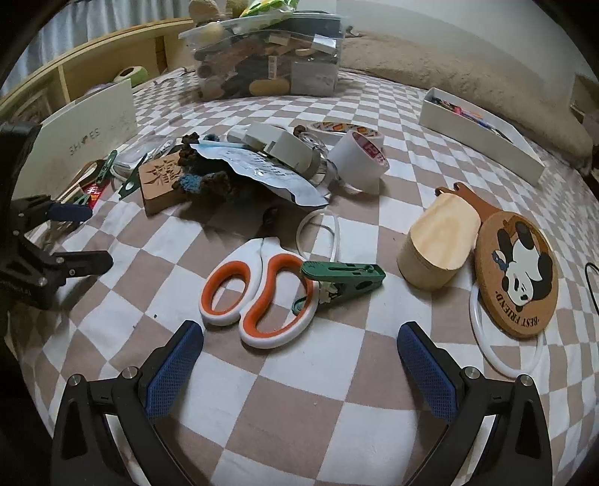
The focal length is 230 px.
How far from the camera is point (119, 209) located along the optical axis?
0.553 ft

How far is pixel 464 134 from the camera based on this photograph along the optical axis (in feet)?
0.944

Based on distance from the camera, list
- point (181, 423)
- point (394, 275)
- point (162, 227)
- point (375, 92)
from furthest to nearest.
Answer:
point (375, 92) > point (162, 227) > point (394, 275) > point (181, 423)

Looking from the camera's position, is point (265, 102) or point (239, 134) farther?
point (265, 102)

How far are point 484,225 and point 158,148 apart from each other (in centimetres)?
33.2

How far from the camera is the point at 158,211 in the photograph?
0.165 meters

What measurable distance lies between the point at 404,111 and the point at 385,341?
453mm

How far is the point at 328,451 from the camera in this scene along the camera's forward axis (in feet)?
0.231

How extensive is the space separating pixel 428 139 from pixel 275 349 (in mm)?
356

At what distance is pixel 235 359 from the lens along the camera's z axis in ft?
0.319

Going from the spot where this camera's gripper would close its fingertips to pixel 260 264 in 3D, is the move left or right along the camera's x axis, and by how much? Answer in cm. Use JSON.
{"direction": "left", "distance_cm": 2.4}

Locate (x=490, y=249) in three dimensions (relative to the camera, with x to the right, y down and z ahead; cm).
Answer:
(12.8, -0.5, 11.8)

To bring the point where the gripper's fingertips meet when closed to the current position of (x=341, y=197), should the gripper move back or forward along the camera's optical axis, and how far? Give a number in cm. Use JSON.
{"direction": "forward", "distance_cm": 4.5}

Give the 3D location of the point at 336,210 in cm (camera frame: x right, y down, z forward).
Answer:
(2.5, -3.4, 16.5)

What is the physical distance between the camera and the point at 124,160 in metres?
0.208

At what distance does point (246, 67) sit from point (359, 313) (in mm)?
527

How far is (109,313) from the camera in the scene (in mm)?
104

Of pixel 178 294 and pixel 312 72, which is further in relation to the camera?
pixel 312 72

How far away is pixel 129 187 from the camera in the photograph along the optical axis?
0.185 meters

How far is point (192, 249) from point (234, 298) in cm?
5.0

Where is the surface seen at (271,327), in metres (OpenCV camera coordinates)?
(-0.015, 0.034, 0.109)

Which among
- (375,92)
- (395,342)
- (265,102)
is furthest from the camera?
(375,92)

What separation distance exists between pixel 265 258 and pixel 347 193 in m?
0.090

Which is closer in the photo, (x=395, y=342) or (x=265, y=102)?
(x=395, y=342)

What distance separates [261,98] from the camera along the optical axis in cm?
39.2

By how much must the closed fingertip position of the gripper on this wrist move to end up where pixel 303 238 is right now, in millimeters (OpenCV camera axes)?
(0, -49, 19)

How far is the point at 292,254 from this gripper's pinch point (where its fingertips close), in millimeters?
39
